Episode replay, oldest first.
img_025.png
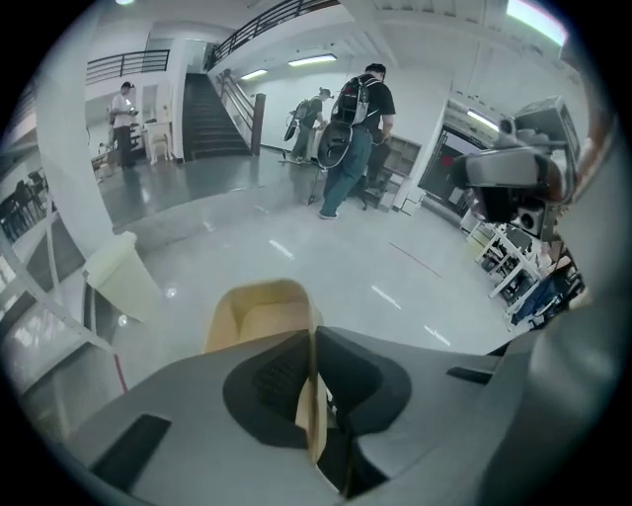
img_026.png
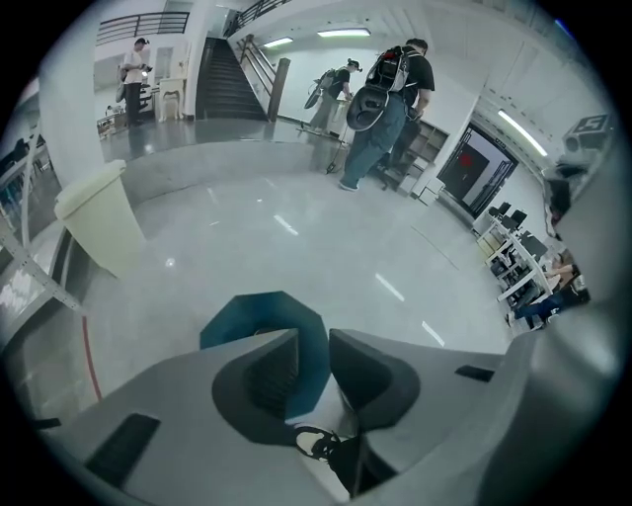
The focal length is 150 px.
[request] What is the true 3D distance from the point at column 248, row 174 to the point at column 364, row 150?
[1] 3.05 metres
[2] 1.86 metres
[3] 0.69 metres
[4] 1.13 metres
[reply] [4] 1.13 metres
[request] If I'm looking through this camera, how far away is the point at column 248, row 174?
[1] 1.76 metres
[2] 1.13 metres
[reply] [2] 1.13 metres
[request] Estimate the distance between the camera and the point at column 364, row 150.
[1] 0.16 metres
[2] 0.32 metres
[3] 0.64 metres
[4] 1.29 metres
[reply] [4] 1.29 metres
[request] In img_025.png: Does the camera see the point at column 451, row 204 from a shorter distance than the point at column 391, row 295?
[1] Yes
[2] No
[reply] [2] No
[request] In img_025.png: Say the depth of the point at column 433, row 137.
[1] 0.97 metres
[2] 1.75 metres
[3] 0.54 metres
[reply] [2] 1.75 metres
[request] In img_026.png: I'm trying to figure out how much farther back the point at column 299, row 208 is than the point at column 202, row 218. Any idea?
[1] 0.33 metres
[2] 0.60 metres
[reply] [1] 0.33 metres
